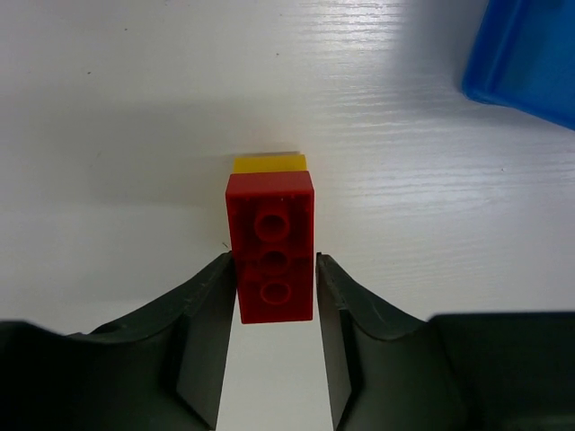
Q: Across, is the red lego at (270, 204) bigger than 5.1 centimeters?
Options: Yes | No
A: No
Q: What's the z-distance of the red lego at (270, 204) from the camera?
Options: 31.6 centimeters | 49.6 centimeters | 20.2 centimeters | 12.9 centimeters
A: 12.9 centimeters
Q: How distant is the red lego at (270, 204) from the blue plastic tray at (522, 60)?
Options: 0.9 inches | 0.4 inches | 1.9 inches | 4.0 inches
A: 4.0 inches
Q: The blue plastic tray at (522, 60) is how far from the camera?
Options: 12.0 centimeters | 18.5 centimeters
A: 12.0 centimeters
